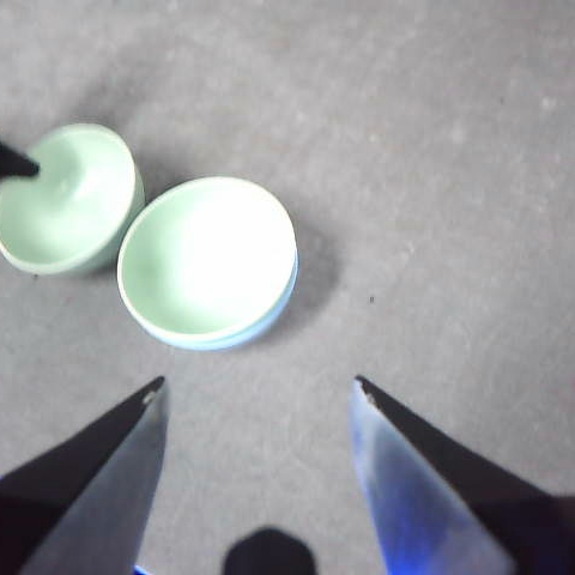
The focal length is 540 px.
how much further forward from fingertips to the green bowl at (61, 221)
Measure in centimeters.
37 cm

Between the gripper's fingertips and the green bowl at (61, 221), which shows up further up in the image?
The green bowl at (61, 221)

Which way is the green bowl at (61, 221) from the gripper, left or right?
Left

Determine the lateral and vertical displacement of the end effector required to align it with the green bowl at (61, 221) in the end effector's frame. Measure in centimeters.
Left: 18 cm; down: 5 cm

